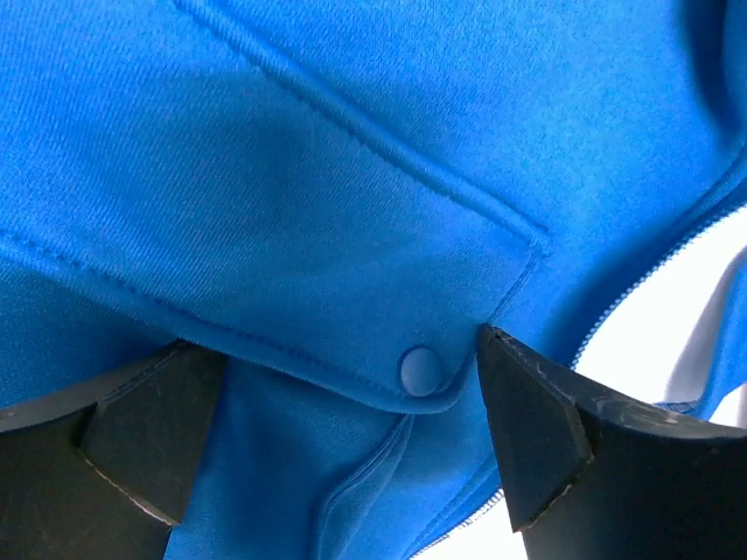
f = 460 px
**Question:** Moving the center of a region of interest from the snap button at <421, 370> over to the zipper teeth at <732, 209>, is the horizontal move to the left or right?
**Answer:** Right

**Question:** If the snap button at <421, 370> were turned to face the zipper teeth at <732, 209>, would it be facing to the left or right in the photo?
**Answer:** Right

